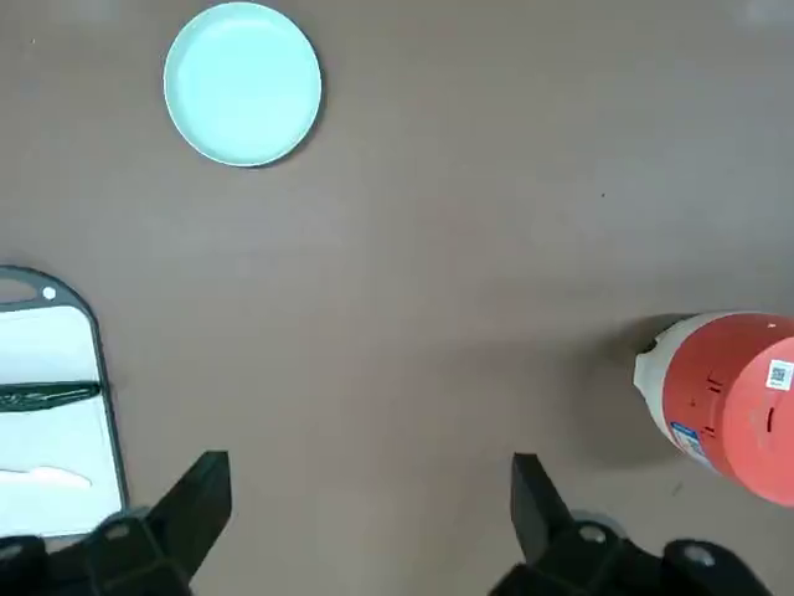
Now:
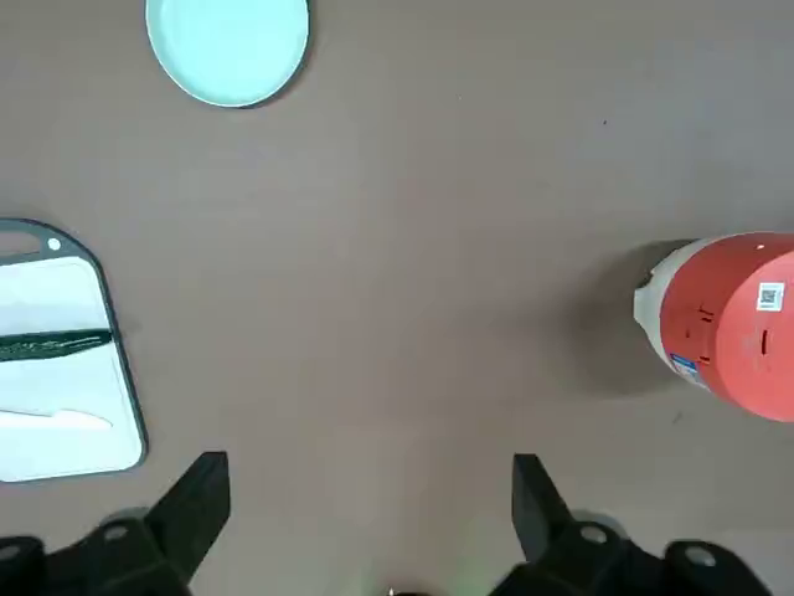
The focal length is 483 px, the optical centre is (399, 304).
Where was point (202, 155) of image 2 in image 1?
[208, 210]
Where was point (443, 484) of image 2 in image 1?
[439, 554]
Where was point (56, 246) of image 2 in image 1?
[51, 295]
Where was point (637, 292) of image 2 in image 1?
[639, 358]
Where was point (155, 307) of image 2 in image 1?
[148, 360]
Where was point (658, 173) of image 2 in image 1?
[655, 243]
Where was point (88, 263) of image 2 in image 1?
[82, 313]
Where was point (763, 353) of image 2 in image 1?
[768, 431]
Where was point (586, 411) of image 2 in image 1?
[586, 479]
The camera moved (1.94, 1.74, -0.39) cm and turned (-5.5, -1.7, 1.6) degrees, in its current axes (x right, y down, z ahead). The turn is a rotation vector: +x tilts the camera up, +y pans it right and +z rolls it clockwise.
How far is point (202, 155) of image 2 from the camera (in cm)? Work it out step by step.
In image 1: (208, 210)
Lens distortion: small
With the camera's turn undone = (208, 210) rotated by (5.5, 1.7, -1.6) degrees = (217, 167)
Disparity in x = 217 − 202 = 15 px
Pixels from centre = 217 − 399 = -182 px
Depth = (focal length × move right − pixels from centre × move ahead) / disparity = (483 × 1.94 − (-182) × (-0.39)) / 15 = (937.02 − 70.98) / 15 = 866.04 / 15 = 57.7 cm
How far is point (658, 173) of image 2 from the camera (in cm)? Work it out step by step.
In image 1: (655, 243)
Lens distortion: small
With the camera's turn undone = (655, 243) rotated by (5.5, 1.7, -1.6) degrees = (676, 186)
Disparity in x = 676 − 658 = 18 px
Pixels from centre = 676 − 399 = 277 px
Depth = (focal length × move right − pixels from centre × move ahead) / disparity = (483 × 1.94 − 277 × (-0.39)) / 18 = (937.02 − (-108.03)) / 18 = 1045.05 / 18 = 58.1 cm
